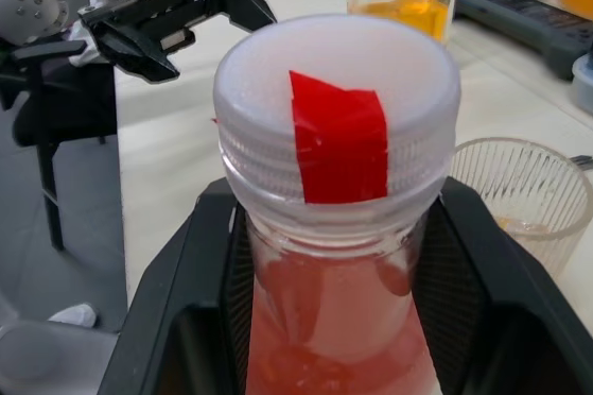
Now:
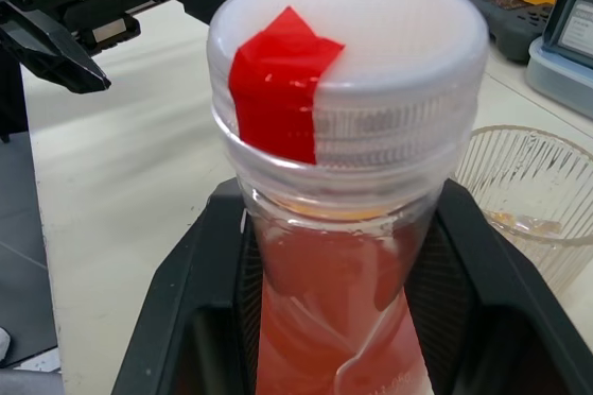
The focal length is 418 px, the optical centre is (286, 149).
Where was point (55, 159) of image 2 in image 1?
[136, 152]
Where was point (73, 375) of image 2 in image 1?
hidden
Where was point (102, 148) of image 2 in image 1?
[173, 145]
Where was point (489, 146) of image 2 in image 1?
[485, 152]
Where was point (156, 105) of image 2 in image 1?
hidden
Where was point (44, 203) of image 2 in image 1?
[125, 187]
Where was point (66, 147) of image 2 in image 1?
[145, 143]
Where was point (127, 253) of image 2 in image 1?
hidden
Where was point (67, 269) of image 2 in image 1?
[138, 238]
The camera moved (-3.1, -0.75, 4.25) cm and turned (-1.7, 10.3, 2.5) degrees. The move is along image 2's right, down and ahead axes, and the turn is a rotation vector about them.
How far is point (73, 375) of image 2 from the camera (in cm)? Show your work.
Same point in image 1: hidden, so can't triangulate
Depth: about 19.7 cm
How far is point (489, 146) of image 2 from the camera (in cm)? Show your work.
Same point in image 1: (485, 152)
Lens distortion: small
Corrected for the turn = (485, 152) rotated by (1.7, -10.3, -2.5) degrees = (399, 133)
Parallax in x = 399 - 489 = -90 px
Pixels from centre = 399 - 286 = 113 px
Depth = (focal length * move right - pixels from centre * move ahead) / parallax = (418 * (-3.1) - 113 * 4.25) / (-90) = (-1295.8 - 480.25) / (-90) = -1776.05 / (-90) = 19.7 cm
